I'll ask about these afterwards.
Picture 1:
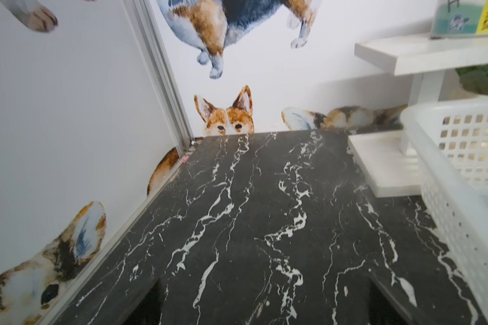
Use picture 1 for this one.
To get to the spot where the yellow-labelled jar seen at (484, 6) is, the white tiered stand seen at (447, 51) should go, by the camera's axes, 51 mm right, 50 mm up and 16 mm forward.
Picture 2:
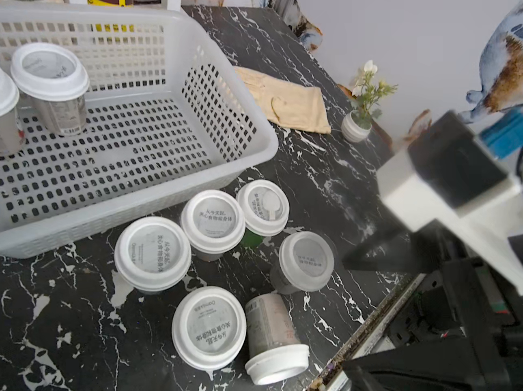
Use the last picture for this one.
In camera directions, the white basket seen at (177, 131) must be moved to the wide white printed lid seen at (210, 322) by 85 mm right, 233 mm down and 167 mm back.
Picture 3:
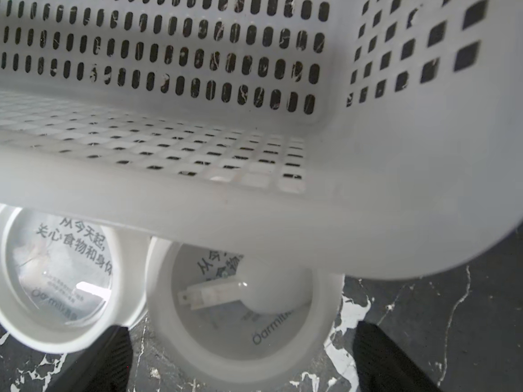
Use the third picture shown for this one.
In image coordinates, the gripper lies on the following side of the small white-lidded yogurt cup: right.
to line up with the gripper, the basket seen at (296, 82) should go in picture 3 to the left.
